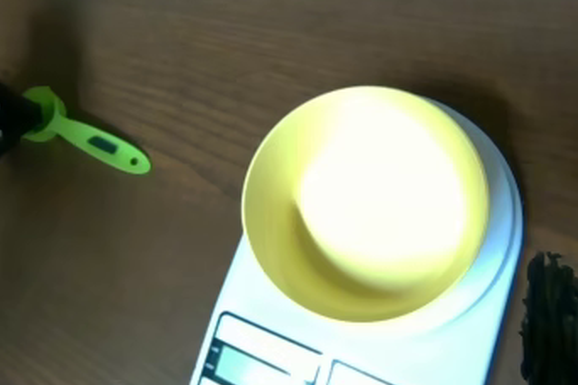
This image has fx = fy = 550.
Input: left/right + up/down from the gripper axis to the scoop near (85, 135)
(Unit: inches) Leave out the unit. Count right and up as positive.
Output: (-4.7, -4.3)
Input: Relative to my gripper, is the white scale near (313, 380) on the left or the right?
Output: right
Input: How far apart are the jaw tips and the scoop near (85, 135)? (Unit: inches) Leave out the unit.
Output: 14.5
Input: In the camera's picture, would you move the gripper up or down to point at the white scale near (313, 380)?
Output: down
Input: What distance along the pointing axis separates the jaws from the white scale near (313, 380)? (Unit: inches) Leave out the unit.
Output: 5.9
